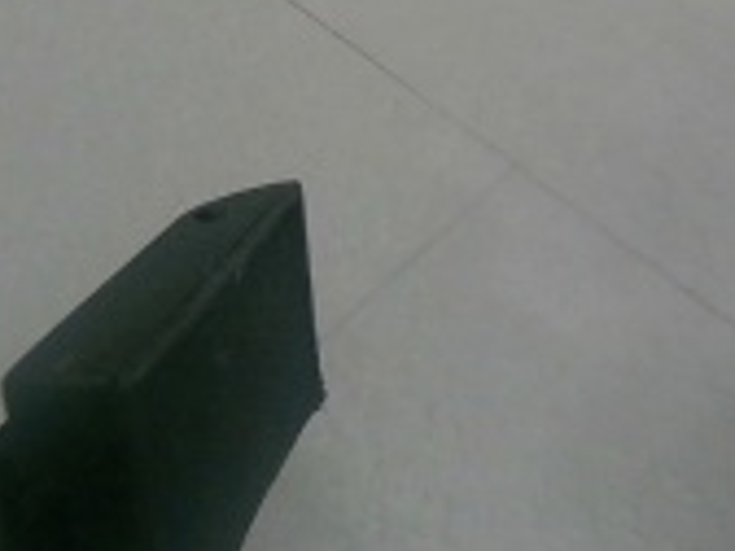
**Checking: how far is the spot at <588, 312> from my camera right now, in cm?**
Approx. 14.1 centimetres

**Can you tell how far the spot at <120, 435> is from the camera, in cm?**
Approx. 6.9 centimetres

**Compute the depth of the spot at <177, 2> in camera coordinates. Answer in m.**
Approx. 0.198 metres

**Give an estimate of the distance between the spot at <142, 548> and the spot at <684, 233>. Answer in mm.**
Approx. 98 millimetres

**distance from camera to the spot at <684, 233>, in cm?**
Approx. 14.3 centimetres

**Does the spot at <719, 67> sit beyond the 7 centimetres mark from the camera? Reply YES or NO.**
YES

